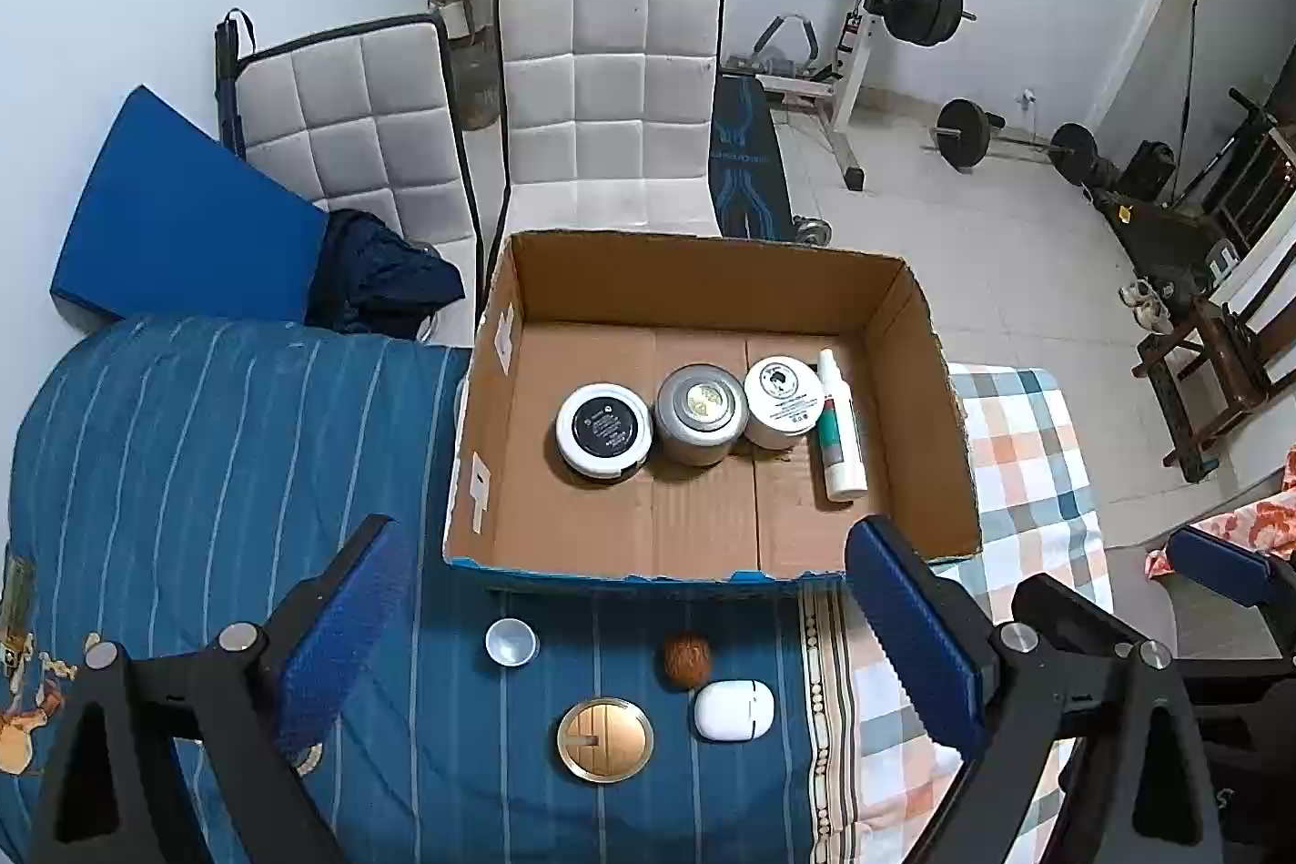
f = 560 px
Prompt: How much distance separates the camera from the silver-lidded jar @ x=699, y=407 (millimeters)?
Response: 395 mm

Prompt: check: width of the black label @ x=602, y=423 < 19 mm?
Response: no

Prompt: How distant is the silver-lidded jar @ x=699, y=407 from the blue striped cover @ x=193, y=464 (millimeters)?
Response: 434 mm

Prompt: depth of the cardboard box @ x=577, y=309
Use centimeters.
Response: 47.1 cm

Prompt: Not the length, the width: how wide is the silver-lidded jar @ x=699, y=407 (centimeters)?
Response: 6.7 cm

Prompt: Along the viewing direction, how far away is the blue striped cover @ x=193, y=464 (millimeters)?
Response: 374 mm

